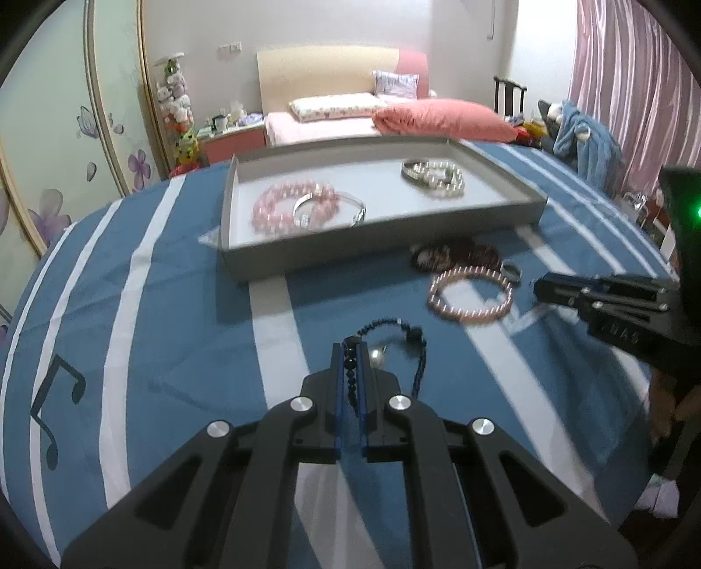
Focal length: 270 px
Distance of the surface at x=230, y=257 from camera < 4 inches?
No

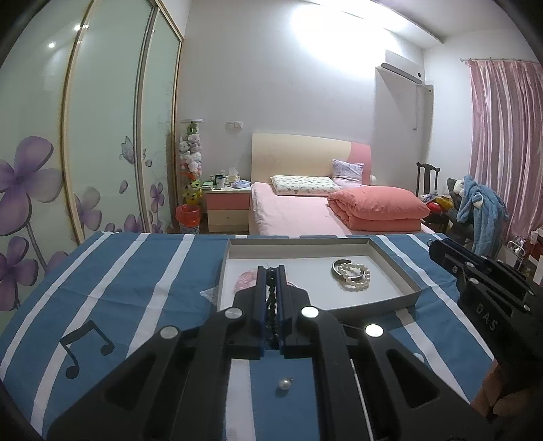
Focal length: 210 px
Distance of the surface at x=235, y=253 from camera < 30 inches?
Yes

